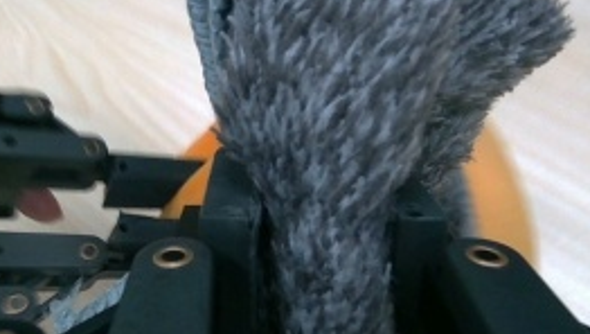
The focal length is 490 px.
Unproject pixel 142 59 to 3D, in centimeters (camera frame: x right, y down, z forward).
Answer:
(-9.8, -6.9, 30.8)

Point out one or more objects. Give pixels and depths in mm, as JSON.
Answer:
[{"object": "fuzzy grey cloth", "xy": [359, 46], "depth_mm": 73}]

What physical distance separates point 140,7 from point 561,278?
298mm

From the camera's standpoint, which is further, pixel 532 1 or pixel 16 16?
pixel 16 16

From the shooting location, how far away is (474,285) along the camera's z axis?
0.220 ft

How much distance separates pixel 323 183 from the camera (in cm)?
7.7

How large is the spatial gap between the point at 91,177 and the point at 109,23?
19.3cm

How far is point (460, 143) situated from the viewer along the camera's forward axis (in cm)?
10.3

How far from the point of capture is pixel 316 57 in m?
0.075

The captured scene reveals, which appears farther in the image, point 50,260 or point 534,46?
point 50,260

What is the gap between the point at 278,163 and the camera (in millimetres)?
80

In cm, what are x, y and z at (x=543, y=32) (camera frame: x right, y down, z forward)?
(4.6, -2.5, 9.3)

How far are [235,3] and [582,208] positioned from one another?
238mm

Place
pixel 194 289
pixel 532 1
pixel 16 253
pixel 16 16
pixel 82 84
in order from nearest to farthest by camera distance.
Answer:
pixel 194 289, pixel 532 1, pixel 16 253, pixel 82 84, pixel 16 16

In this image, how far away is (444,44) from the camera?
7.6 centimetres

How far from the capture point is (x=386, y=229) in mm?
80

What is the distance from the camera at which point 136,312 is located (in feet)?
0.196
